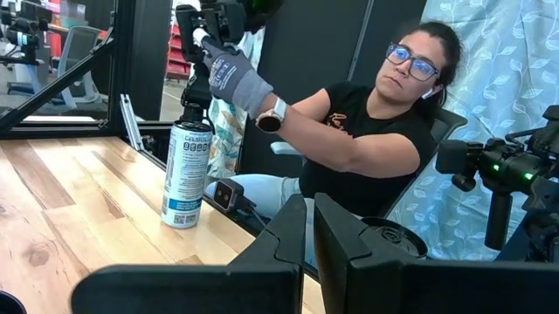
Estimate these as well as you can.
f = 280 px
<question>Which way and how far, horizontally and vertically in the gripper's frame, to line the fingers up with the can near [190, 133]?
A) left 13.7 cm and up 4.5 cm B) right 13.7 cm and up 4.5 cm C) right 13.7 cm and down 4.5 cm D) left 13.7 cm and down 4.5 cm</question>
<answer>D)</answer>
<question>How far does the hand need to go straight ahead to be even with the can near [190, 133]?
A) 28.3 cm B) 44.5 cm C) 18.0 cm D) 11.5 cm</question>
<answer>A)</answer>
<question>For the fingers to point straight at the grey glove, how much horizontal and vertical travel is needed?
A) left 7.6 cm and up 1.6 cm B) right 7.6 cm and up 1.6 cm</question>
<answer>A)</answer>
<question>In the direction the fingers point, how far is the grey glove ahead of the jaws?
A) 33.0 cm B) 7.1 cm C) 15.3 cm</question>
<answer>A)</answer>
